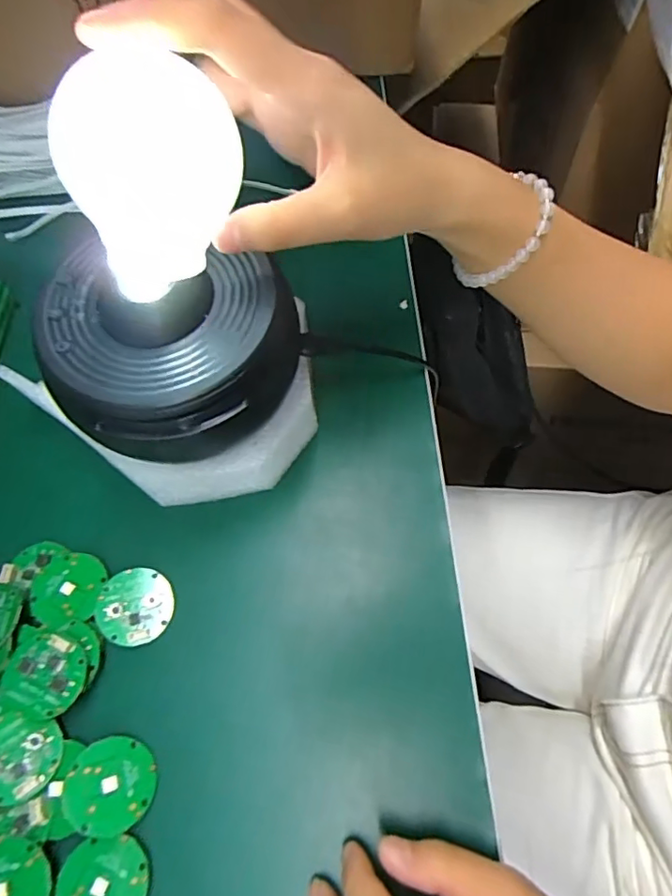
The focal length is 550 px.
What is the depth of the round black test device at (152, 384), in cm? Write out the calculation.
Opposite edges: (34, 344), (302, 344)
Physical span ~ 11.3 cm
Apparent span = 302 - 34 = 268 px
Distance from the camera = focal length * physical span / apparent span = 550 * 11.3 / 268 = 23.2 cm
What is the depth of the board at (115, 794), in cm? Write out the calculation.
Opposite edges: (109, 737), (109, 838)
Physical span ~ 4.2 cm
Apparent span = 838 - 737 = 101 px
Distance from the camera = focal length * physical span / apparent span = 550 * 4.2 / 101 = 22.9 cm
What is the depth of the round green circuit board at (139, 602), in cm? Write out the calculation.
Opposite edges: (94, 610), (174, 610)
Physical span ~ 3.9 cm
Apparent span = 174 - 94 = 80 px
Distance from the camera = focal length * physical span / apparent span = 550 * 3.9 / 80 = 26.8 cm
